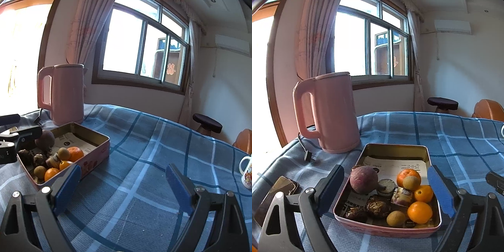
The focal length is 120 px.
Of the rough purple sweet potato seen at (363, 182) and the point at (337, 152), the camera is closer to the rough purple sweet potato seen at (363, 182).
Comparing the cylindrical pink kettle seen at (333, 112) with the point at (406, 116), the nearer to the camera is the cylindrical pink kettle seen at (333, 112).
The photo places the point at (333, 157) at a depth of thirty-one centimetres.
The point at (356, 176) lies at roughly seventeen centimetres from the camera.
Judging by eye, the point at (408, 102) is two hundred thirty centimetres from the camera.
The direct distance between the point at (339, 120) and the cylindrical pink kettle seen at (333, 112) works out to three centimetres.
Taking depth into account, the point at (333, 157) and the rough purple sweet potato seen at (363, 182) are eighteen centimetres apart.
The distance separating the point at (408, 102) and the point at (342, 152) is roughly two hundred sixteen centimetres.
